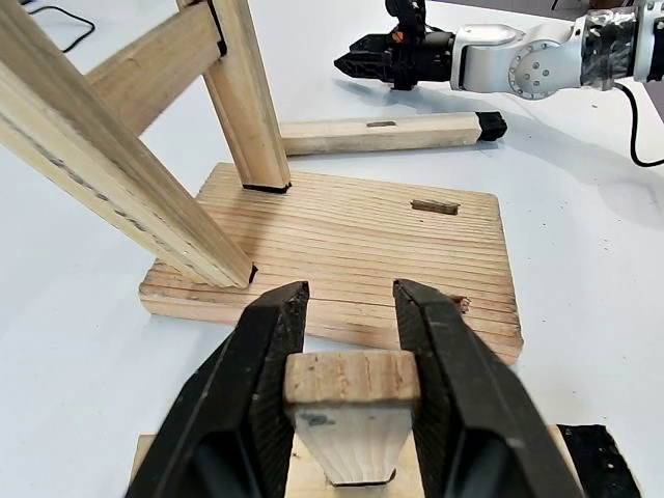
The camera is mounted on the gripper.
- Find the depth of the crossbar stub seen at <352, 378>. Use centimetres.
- Estimated at 6.7 centimetres.
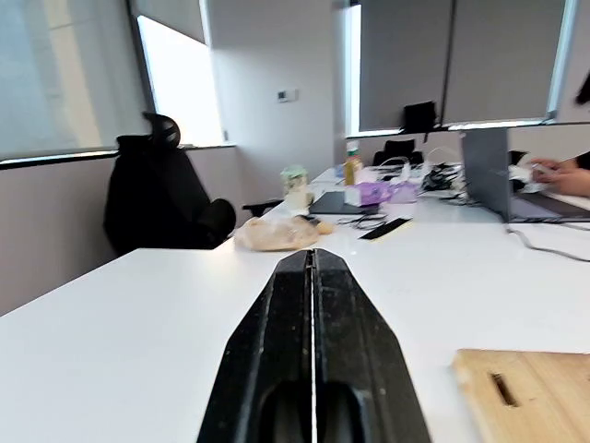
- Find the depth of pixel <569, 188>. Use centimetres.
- Estimated at 90.0 centimetres.
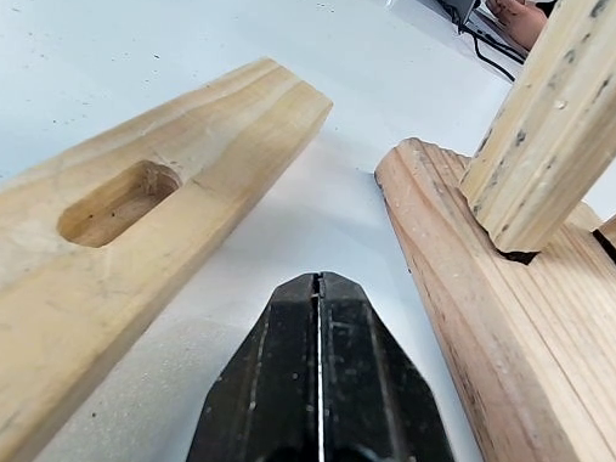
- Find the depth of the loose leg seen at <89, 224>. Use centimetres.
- Estimated at 8.4 centimetres.
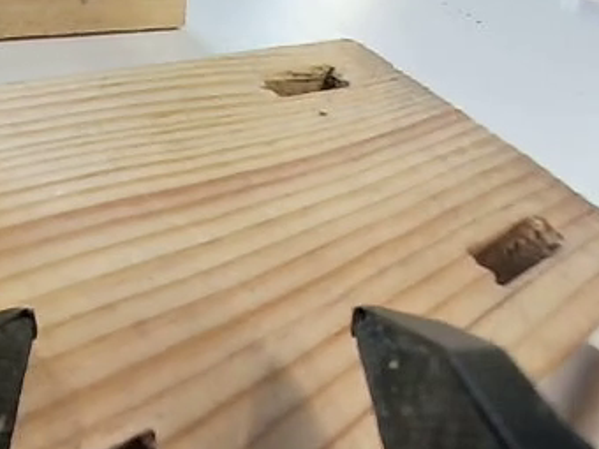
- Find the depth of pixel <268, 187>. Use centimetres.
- Estimated at 15.0 centimetres.
